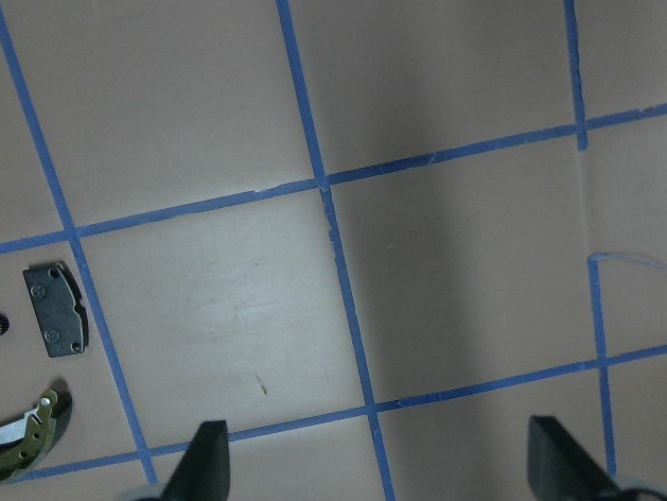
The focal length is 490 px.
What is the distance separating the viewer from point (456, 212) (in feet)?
1.52

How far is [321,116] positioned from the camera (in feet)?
1.46

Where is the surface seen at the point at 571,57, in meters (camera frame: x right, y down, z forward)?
(0.212, -0.172, 0.437)

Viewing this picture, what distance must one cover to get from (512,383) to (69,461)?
468mm

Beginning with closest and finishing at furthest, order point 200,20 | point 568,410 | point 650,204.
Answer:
1. point 200,20
2. point 650,204
3. point 568,410

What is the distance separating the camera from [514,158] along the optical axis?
0.46 metres

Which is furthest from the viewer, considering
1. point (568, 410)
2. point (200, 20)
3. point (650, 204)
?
point (568, 410)

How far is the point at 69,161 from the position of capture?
449mm

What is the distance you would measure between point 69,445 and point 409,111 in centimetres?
47.9

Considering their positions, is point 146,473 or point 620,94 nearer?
point 620,94

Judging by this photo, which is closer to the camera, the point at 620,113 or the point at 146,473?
the point at 620,113

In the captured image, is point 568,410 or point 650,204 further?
point 568,410

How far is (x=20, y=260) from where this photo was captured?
1.534ft

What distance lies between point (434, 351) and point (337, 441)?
139mm

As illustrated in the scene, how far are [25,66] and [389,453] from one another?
1.662 feet

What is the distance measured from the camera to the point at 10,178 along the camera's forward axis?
17.76 inches

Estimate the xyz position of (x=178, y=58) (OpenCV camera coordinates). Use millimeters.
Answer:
(-135, -168, 432)

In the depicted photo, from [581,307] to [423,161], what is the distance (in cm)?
21.7

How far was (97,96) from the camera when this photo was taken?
437 millimetres

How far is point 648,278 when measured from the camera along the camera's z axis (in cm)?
48.2

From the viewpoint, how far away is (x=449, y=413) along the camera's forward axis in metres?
0.51

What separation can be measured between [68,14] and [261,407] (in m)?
0.40

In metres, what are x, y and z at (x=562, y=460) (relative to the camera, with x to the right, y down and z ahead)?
(0.057, 0.052, 0.122)
